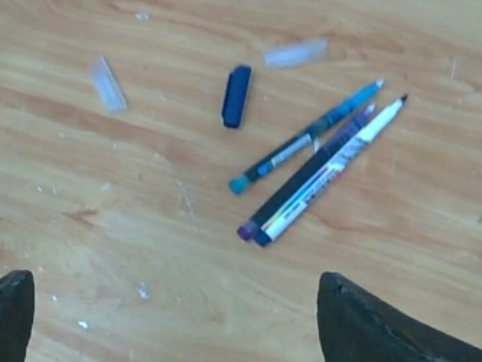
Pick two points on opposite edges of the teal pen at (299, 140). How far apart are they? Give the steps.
Physical size ~ 12.0 cm
Edge pixels: (231, 190), (383, 81)
Size in pixels = sqrt((383 - 231)**2 + (190 - 81)**2) = 187 px
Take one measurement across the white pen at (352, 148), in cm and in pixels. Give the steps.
Physical size ~ 13.4 cm
Edge pixels: (259, 242), (406, 95)
Size in pixels = sqrt((406 - 259)**2 + (242 - 95)**2) = 208 px
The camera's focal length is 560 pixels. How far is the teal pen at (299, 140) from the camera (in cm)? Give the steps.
Distance = focal length * physical size / size in pixels = 560 * 12.0 / 187 = 35.9 cm
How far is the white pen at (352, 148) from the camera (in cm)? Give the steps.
Distance = focal length * physical size / size in pixels = 560 * 13.4 / 208 = 36.1 cm
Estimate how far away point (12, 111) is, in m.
0.397
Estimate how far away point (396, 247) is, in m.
0.341
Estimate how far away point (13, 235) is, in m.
0.376
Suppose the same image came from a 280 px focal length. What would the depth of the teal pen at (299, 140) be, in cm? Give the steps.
Distance = focal length * physical size / size in pixels = 280 * 12.0 / 187 = 18.0 cm
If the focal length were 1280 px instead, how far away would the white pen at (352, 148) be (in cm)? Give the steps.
Distance = focal length * physical size / size in pixels = 1280 * 13.4 / 208 = 82.5 cm
